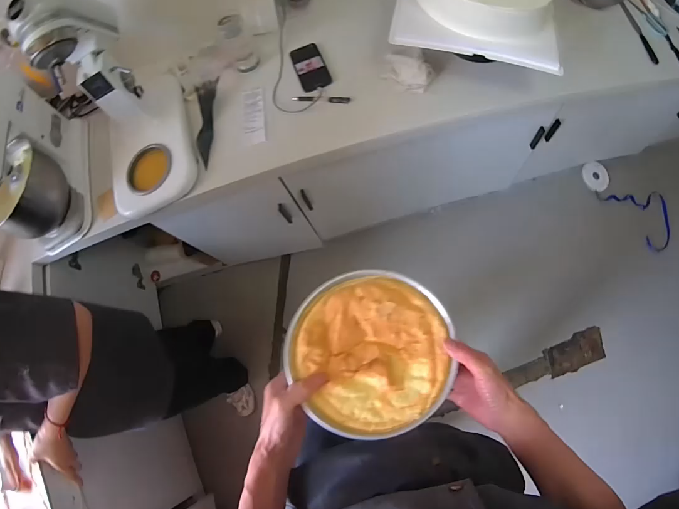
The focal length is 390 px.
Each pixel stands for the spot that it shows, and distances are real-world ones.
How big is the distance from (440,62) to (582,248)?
115.1 cm

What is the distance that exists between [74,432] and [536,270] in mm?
1712

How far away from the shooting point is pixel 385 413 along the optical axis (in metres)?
0.447

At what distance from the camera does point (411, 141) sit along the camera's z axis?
940 mm

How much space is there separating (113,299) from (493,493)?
1395 millimetres

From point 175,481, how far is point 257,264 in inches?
39.01

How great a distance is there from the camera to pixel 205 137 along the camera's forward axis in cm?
85.2

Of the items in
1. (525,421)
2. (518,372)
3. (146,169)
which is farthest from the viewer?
(518,372)

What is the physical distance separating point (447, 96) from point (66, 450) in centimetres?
109.0

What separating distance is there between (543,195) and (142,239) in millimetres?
1692

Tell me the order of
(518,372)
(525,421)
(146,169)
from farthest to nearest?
(518,372), (146,169), (525,421)

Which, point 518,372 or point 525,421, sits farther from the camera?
point 518,372

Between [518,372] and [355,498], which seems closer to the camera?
[355,498]

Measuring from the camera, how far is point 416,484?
425 mm

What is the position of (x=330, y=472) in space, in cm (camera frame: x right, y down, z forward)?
(-1.5, 32.5, 50.9)

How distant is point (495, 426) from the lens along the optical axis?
16.85 inches

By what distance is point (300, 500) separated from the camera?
472 millimetres

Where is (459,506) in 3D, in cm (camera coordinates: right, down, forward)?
(10.6, 22.7, 28.0)

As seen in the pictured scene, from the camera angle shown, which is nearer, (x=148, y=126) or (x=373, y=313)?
(x=373, y=313)

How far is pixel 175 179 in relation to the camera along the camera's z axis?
2.678 ft

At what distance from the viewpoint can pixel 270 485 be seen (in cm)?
40.7

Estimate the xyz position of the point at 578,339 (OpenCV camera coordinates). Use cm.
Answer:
(98.4, 36.1, 134.6)

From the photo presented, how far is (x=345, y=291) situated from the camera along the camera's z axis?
0.500 metres
